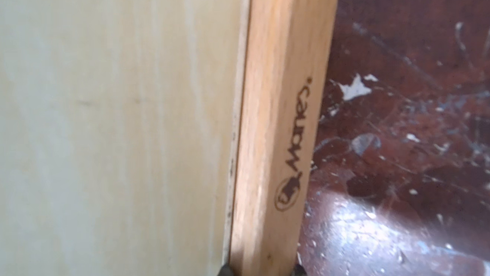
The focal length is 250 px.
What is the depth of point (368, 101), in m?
0.109
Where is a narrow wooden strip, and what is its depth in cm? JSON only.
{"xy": [294, 20], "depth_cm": 6.0}
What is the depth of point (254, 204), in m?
0.075
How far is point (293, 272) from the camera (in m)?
0.087
